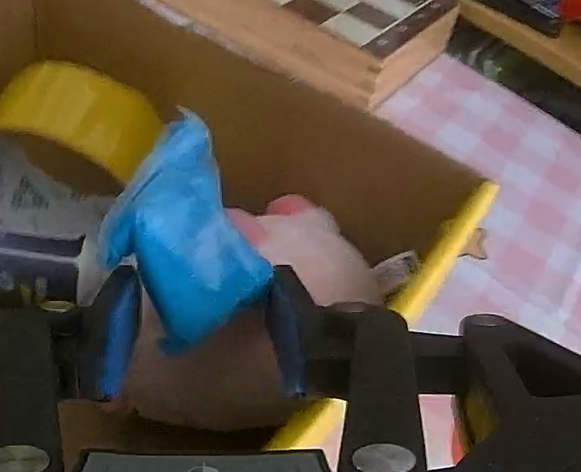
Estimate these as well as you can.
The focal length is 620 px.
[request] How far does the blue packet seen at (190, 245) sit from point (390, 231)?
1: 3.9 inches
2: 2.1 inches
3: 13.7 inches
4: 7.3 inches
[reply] 1
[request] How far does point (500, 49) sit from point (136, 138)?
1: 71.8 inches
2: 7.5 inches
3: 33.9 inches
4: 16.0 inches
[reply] 4
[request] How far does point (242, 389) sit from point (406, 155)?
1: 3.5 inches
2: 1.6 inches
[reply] 1
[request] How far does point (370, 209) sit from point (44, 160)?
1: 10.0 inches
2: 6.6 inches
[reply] 2
